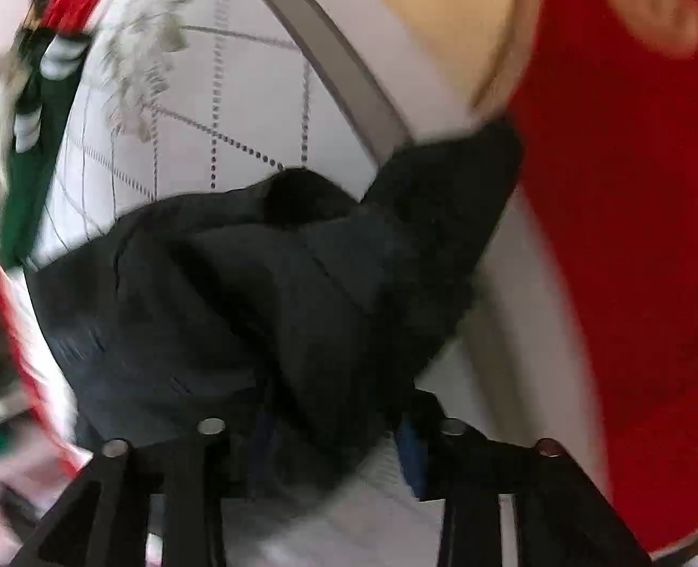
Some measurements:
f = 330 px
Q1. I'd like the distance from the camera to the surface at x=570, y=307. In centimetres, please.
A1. about 15.1 cm

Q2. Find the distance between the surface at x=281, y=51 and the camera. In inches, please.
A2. about 6.9 in

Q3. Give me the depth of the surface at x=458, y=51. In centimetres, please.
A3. about 14.5 cm

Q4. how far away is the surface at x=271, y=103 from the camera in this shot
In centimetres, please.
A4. about 18.5 cm

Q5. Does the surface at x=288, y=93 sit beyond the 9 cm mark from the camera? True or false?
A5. true

